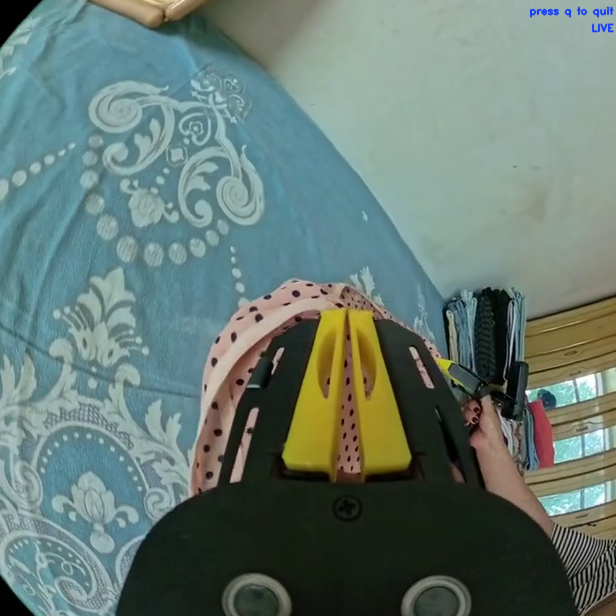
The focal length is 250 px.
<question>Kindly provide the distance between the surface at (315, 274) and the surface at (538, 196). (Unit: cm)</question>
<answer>73.0 cm.</answer>
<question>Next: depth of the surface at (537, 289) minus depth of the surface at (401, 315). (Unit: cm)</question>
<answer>36.2 cm.</answer>
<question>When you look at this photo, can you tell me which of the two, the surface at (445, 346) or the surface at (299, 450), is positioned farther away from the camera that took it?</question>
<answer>The surface at (445, 346).</answer>
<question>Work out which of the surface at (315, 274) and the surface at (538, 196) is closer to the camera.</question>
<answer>The surface at (315, 274).</answer>
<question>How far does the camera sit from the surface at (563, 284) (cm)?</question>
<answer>83.0 cm.</answer>
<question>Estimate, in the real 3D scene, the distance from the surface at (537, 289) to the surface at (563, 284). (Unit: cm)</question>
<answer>18.2 cm.</answer>
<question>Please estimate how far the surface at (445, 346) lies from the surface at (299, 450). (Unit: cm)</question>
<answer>96.7 cm.</answer>
